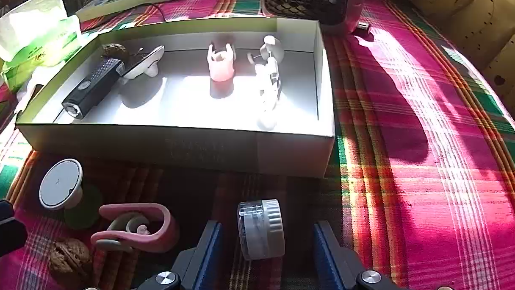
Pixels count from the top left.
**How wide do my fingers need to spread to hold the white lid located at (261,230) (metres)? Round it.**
0.02

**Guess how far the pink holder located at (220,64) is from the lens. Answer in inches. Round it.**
8

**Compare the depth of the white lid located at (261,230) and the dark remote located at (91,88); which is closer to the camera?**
white lid

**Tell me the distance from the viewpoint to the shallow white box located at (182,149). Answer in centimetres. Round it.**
14

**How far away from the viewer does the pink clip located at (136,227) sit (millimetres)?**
121

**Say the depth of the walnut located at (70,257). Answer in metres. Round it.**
0.10

